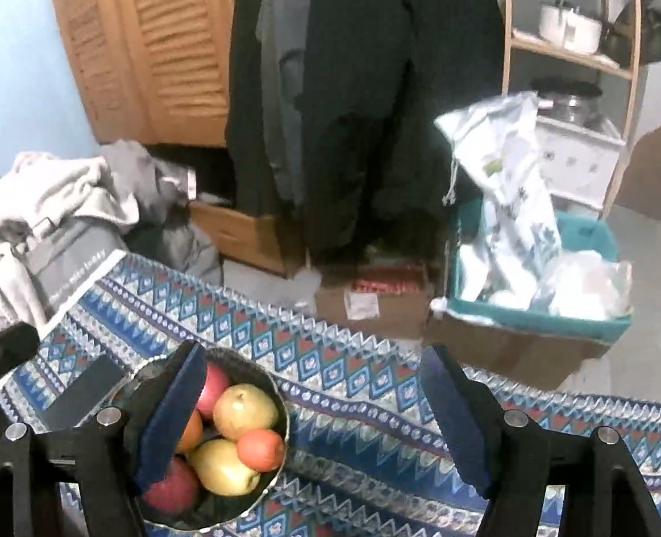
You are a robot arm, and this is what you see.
Please tell me the depth of the spot at pixel (461, 40) as seen from the camera. Answer: Around 463 millimetres.
What distance separates the spot at pixel (198, 365) from the camera? Answer: Around 104 millimetres.
Depth comparison between the spot at pixel (560, 154) and the spot at pixel (265, 271): which is farther? Answer: The spot at pixel (265, 271).
At what distance from the camera does the spot at pixel (88, 282) appear? Answer: Around 555 millimetres.
camera distance: the spot at pixel (80, 235) less than the spot at pixel (243, 211)? Reply YES or NO. Answer: YES.
Not the pixel distance, the real one: how far is the spot at pixel (243, 211) from the spot at pixel (198, 365)? Answer: Around 679 millimetres.
